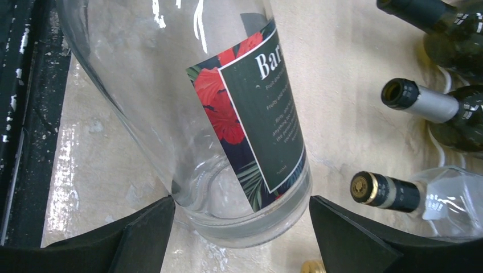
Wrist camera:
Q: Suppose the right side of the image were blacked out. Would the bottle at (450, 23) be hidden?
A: yes
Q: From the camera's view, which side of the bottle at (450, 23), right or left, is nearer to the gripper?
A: left
